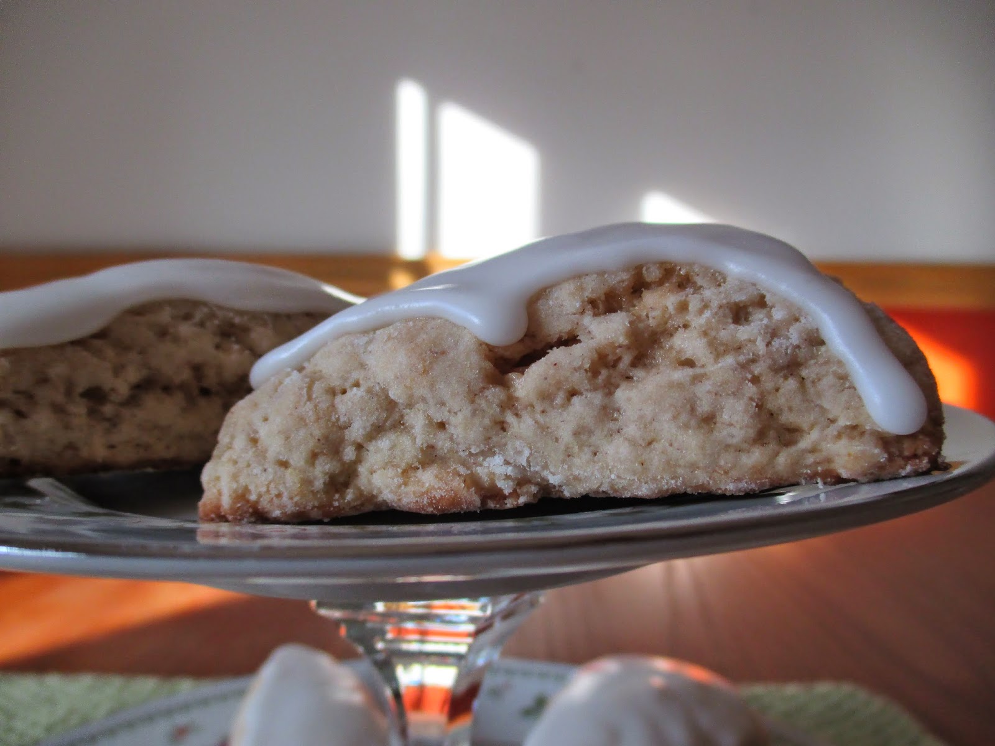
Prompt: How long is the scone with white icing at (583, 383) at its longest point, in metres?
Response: About 0.095 meters

